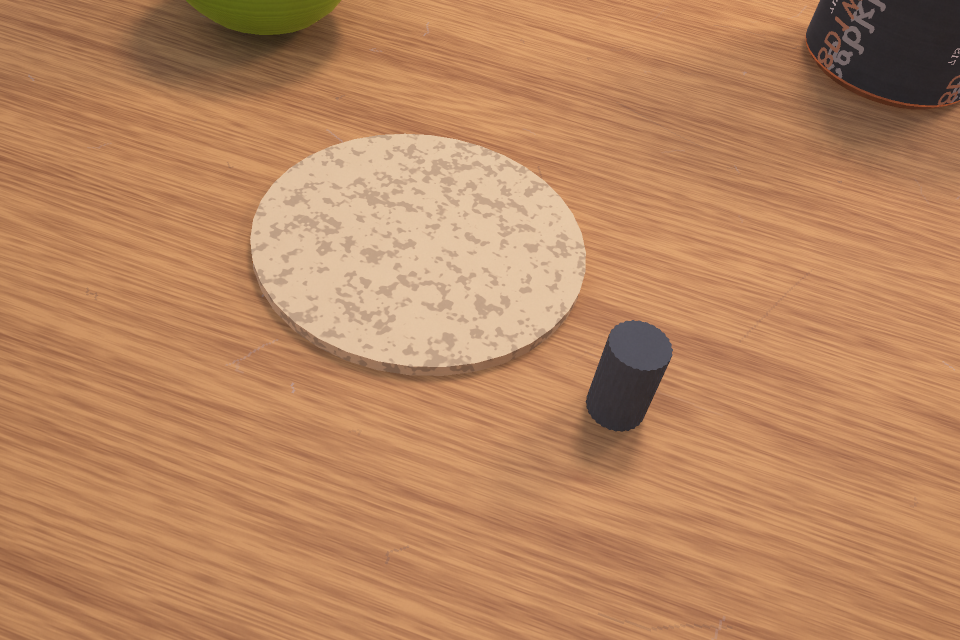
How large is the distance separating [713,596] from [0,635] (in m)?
0.159

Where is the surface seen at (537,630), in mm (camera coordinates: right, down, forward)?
(13, 71, 195)

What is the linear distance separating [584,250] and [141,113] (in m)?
0.161

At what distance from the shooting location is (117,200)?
0.270 m

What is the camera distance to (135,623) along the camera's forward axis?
186 mm

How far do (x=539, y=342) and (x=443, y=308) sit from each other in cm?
3.0

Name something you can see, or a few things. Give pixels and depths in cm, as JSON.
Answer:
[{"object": "coaster", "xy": [417, 254], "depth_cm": 26.5}]

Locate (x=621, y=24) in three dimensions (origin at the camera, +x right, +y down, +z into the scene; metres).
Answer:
(0.063, -0.131, 0.382)

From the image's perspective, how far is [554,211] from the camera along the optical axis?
0.939 ft

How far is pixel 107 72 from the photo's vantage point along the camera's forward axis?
1.028ft

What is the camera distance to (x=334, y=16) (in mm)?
357

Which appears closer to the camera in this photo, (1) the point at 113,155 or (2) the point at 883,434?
(2) the point at 883,434

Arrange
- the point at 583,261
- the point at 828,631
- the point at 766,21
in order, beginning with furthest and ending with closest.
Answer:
the point at 766,21, the point at 583,261, the point at 828,631

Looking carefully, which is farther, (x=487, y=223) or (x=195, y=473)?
(x=487, y=223)

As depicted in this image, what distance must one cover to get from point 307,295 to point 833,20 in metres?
0.256

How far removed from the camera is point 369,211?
275 millimetres

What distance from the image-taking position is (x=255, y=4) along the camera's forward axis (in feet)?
1.008

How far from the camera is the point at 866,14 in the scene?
34.5 cm
